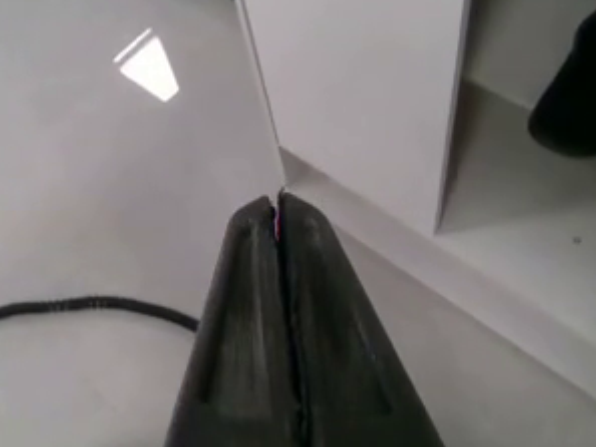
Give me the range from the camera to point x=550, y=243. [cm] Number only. 88.0
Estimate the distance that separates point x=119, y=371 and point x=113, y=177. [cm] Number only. 37.3
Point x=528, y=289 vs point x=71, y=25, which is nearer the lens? point x=528, y=289
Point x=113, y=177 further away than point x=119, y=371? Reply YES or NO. YES
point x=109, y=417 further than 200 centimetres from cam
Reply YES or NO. NO
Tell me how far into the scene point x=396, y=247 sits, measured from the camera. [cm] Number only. 105.9
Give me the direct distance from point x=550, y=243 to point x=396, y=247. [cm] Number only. 24.7
